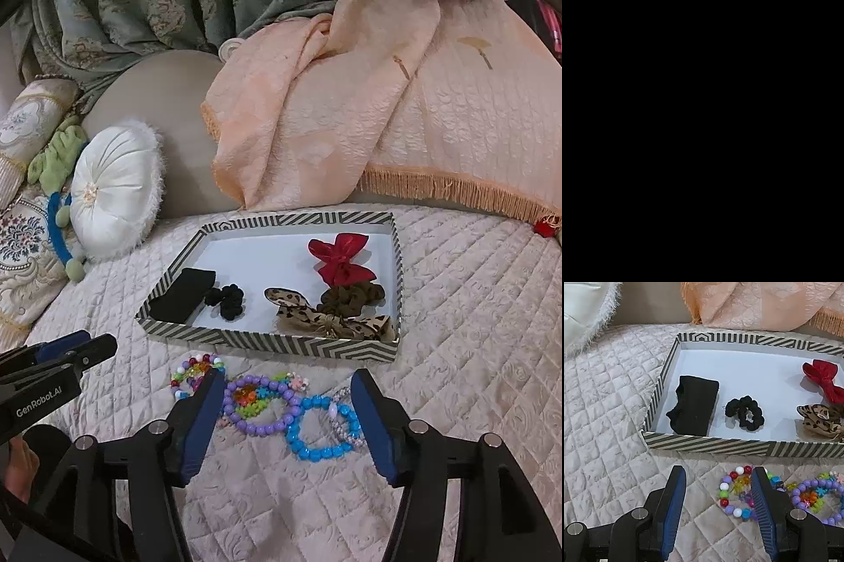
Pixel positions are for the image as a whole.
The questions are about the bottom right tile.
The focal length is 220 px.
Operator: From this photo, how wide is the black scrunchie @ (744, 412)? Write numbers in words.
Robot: Four centimetres
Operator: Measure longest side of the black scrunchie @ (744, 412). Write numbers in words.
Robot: Five centimetres
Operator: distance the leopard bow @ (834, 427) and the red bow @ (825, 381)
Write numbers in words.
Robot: Nine centimetres
